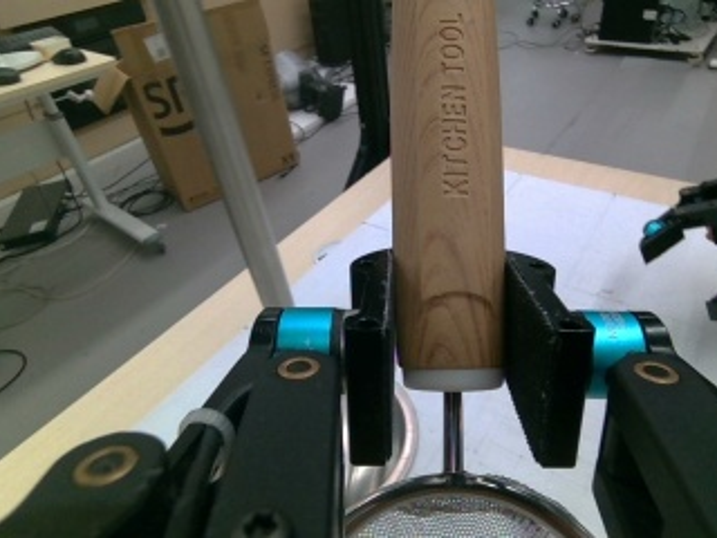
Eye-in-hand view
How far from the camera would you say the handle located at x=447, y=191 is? The handle located at x=447, y=191 appears at a camera distance of 0.3 ft.
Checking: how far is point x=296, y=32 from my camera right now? The camera sees point x=296, y=32 at a depth of 10.0 ft.
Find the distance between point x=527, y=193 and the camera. Point x=527, y=193 lies at roughly 2.0 ft from the camera.
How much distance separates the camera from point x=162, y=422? In camera coordinates, point x=162, y=422 has a depth of 1.4 ft.
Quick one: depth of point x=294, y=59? From where the picture was taken, point x=294, y=59 is about 8.6 ft away.
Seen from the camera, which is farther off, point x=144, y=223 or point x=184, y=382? Between point x=184, y=382 and point x=144, y=223, the one that lies farther from the camera is point x=144, y=223.
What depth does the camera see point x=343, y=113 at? In camera coordinates, point x=343, y=113 has a depth of 8.5 ft.
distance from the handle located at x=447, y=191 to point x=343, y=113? As the crow flies, the handle located at x=447, y=191 to point x=343, y=113 is 8.6 ft.
